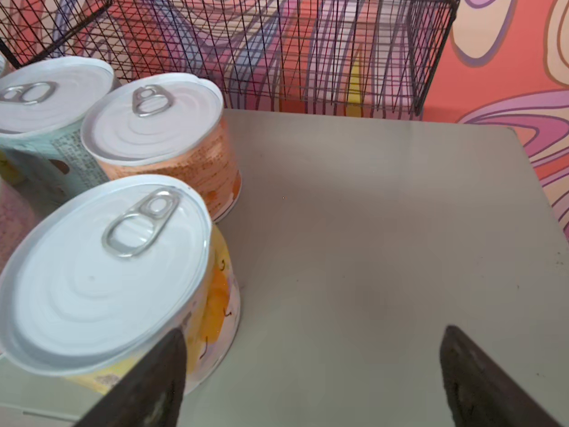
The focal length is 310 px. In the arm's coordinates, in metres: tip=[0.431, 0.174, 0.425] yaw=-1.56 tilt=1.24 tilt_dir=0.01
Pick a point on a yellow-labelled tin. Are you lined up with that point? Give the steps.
Yellow-labelled tin: at (102, 275)
Going straight down, the gripper lands at: (307, 390)
Offset right in the picture ≈ -0.075 m
Offset up in the picture ≈ 0.024 m
Picture right, in the arm's axes = (cos(yaw), sin(yaw)) = (cos(-1.56), sin(-1.56)) = (0.011, -1.000)
Picture up, in the arm's axes = (-sin(yaw), cos(yaw)) = (1.000, 0.011)
Move = offset right · picture right + offset up · picture up = -0.075 · (0.011, -1.000) + 0.024 · (1.000, 0.011) = (0.023, 0.075) m
New position = tip + move = (0.431, 0.174) + (0.023, 0.075) = (0.454, 0.249) m
Length of the move = √(0.023² + 0.075²) = 0.078 m
Lined up (within 0.02 m)? 0.078 ≥ 0.02, so no
